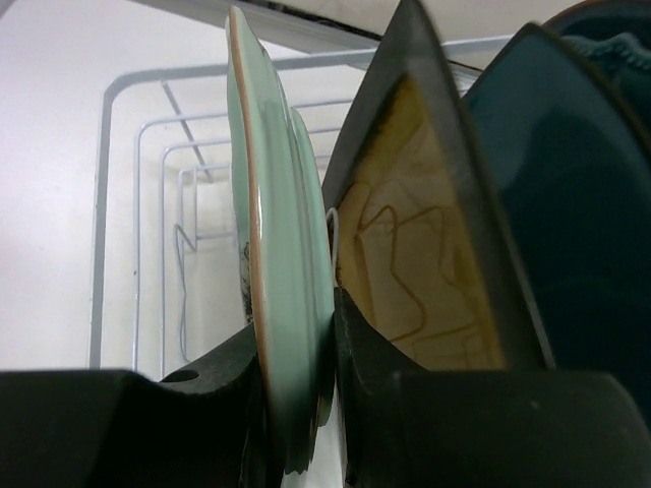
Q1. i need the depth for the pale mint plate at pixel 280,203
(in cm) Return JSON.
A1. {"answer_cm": 9.3}

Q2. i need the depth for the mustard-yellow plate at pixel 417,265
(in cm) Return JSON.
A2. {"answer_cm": 16.9}

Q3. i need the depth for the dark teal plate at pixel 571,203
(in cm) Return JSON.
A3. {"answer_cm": 16.0}

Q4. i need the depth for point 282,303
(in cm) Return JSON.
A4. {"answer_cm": 9.0}

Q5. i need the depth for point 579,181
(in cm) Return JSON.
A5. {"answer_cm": 15.6}

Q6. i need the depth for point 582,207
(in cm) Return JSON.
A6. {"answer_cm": 15.5}

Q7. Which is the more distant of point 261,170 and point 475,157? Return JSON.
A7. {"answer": "point 475,157"}

